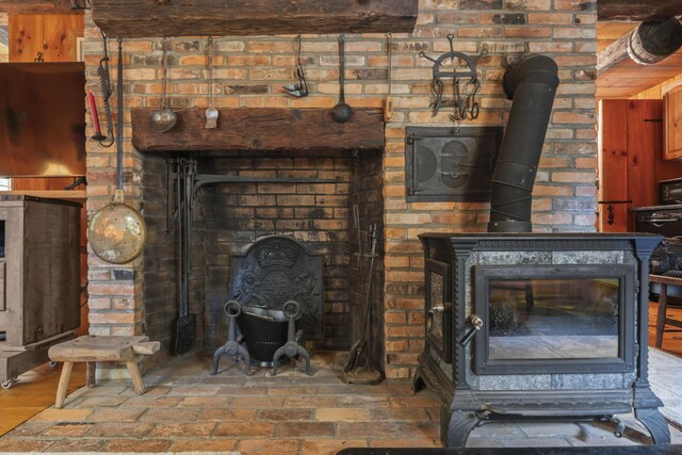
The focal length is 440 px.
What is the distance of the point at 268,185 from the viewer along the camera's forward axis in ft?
9.78

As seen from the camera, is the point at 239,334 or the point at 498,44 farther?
the point at 239,334

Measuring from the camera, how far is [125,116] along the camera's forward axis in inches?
96.1

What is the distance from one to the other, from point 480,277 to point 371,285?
0.98 m

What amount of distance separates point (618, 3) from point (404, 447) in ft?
8.91

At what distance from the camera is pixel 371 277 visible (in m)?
2.54

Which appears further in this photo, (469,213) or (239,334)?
(239,334)

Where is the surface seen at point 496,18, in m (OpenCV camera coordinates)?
(0.85, -1.14, 2.42)

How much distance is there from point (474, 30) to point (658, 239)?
142cm

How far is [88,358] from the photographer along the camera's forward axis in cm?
209

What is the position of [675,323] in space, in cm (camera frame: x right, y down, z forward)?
(233, 67, 308)

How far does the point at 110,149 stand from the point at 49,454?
1507 mm

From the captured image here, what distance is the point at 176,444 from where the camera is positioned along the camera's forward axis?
174 cm

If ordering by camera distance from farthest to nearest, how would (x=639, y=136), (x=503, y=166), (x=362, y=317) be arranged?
(x=639, y=136) → (x=362, y=317) → (x=503, y=166)

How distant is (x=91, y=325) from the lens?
2.41 metres

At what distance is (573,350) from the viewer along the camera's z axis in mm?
1795

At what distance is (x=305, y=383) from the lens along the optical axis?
2.40 m

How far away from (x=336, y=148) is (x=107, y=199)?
4.26 feet

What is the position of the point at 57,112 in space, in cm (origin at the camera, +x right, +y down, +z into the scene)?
(-186, -76, 290)

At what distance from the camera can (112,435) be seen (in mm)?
1825

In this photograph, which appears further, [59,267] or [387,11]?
[59,267]

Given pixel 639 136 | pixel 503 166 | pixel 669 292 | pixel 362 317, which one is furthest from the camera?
pixel 639 136

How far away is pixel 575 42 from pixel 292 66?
1564mm
